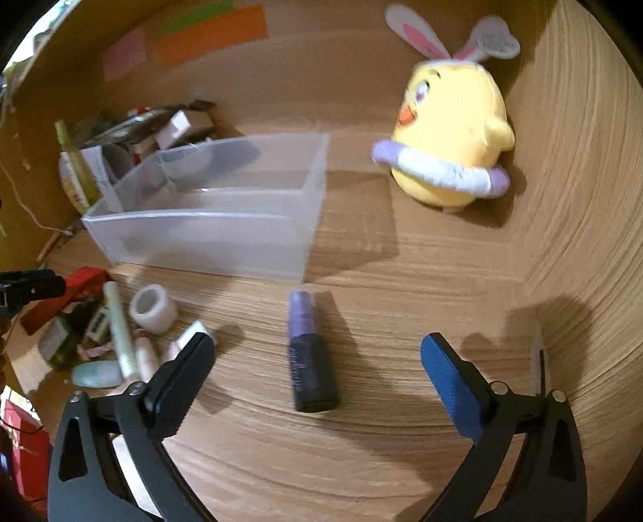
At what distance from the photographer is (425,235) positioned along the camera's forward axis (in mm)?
234

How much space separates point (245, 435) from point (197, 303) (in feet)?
0.380

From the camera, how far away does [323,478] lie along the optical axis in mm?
101

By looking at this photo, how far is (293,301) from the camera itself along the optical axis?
0.171 m

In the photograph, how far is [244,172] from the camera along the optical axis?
292 mm

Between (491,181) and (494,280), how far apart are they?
0.297ft

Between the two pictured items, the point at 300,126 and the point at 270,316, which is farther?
the point at 300,126

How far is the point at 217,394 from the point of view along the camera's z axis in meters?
0.139

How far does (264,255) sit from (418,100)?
211 mm

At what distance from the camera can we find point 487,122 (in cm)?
13.3

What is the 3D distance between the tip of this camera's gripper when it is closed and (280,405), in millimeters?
55

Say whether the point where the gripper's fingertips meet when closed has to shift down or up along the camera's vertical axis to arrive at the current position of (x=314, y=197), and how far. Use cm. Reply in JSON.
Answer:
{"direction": "up", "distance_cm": 9.3}

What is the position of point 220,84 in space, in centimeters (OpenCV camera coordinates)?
(-15.5, -28.9, 29.3)

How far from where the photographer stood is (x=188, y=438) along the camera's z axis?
0.378 feet

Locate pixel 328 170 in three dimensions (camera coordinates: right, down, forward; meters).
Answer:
(0.015, -0.139, 0.342)

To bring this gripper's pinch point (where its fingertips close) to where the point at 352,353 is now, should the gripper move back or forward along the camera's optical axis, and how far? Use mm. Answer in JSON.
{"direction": "forward", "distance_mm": 28}

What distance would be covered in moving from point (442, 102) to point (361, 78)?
0.514 feet

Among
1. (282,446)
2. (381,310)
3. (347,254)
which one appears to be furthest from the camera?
(347,254)

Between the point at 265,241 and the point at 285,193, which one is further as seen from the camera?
the point at 285,193

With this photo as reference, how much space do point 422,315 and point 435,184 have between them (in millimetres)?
112

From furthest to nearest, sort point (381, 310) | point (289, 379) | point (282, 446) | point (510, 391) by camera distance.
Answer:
point (381, 310) → point (289, 379) → point (282, 446) → point (510, 391)

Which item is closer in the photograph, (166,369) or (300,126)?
(166,369)

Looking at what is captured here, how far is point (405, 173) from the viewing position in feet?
0.700

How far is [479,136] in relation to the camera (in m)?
0.164

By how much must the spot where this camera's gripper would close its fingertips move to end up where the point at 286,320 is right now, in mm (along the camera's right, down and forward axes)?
(-24, 3, 49)

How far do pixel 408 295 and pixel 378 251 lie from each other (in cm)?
5.3

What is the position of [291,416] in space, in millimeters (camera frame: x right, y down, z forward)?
(-16, 90, 129)
